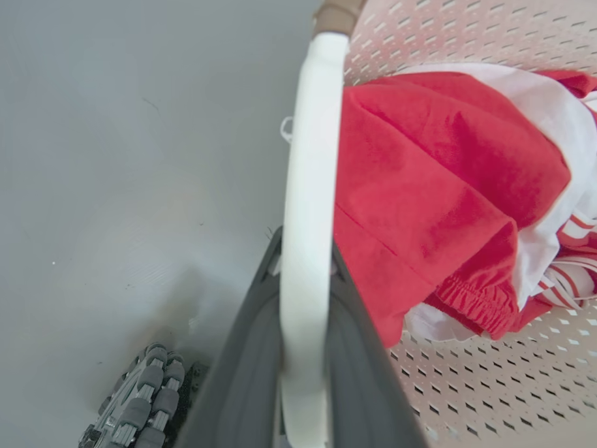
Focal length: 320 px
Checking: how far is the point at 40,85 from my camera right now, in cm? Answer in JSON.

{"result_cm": 18.0}

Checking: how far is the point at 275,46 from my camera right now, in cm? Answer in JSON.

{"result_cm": 20.6}

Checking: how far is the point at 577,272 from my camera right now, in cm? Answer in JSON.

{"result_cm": 22.6}

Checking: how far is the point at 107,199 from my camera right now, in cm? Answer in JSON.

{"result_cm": 20.2}

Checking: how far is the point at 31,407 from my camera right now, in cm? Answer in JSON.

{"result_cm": 21.9}

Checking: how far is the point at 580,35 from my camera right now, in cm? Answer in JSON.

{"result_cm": 15.8}

